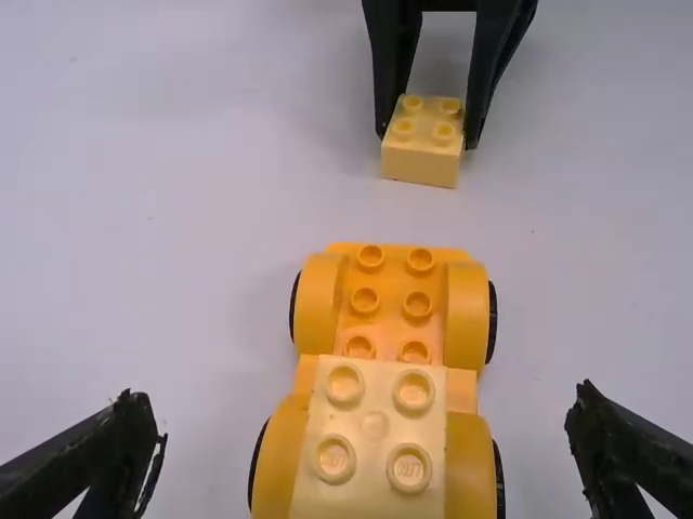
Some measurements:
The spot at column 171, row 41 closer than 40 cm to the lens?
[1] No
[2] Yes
2

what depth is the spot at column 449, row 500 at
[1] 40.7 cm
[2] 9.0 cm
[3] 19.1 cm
2

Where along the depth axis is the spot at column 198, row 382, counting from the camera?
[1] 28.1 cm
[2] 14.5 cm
2

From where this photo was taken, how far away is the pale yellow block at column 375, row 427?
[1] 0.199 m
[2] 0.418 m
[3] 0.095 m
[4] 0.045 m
3

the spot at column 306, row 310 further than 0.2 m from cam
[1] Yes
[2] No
2

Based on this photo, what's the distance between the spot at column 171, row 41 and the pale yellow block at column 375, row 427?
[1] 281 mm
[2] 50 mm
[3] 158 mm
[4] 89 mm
1

